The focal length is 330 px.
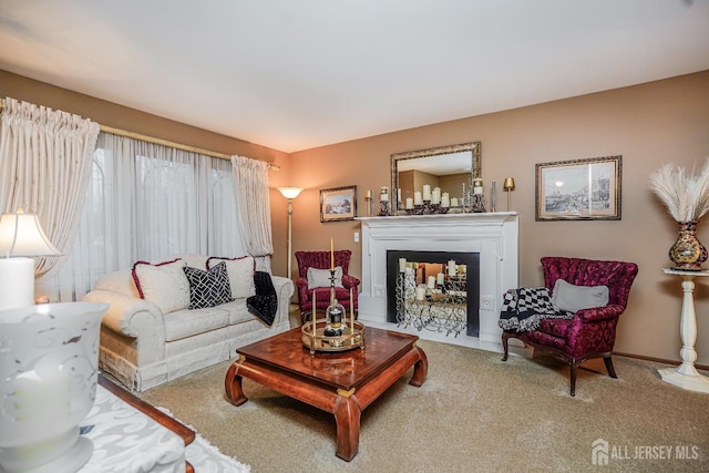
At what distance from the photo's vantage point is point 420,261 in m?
4.12

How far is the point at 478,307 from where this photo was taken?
12.1 ft

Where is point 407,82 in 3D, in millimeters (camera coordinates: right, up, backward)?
(477, 1396, -2969)

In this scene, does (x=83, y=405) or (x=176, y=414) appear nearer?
(x=83, y=405)

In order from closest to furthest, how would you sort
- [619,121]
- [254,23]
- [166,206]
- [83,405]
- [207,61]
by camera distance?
1. [83,405]
2. [254,23]
3. [207,61]
4. [619,121]
5. [166,206]

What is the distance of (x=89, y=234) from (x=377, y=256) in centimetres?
313

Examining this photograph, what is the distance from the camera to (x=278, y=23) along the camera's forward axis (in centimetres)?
213

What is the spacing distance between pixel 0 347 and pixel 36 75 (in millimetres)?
3254

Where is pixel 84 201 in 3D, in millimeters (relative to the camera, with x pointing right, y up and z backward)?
(-2506, 329, -3043)

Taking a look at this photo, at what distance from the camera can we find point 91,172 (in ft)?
10.1

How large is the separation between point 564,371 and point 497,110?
268cm

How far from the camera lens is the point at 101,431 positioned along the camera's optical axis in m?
0.98

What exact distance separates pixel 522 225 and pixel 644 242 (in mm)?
1010

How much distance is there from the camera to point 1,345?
674mm

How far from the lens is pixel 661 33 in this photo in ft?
7.41

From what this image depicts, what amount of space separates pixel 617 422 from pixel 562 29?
8.42 ft

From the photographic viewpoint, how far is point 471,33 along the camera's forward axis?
2.25m

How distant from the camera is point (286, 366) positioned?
6.52 ft

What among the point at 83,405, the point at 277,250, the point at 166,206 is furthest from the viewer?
the point at 277,250

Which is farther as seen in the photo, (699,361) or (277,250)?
(277,250)

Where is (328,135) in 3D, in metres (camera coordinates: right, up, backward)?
(-0.36, 1.39, -4.50)

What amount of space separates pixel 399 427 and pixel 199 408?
1.34m

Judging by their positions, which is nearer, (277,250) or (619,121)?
(619,121)
